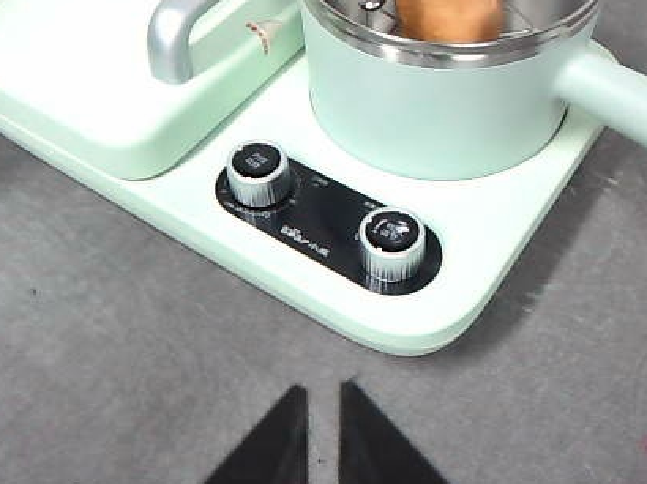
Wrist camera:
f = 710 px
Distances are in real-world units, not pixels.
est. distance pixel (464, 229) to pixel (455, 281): 33 mm
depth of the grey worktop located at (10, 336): 404 mm
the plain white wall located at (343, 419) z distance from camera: not in the image
